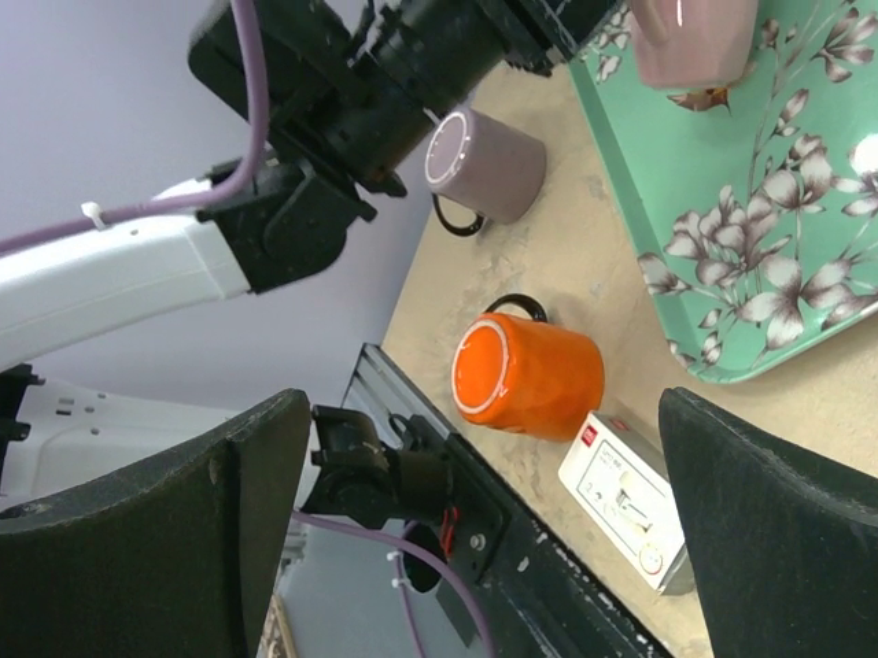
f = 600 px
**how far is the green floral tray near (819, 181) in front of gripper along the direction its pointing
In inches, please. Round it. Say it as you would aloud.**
Eight inches.

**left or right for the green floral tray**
Right.

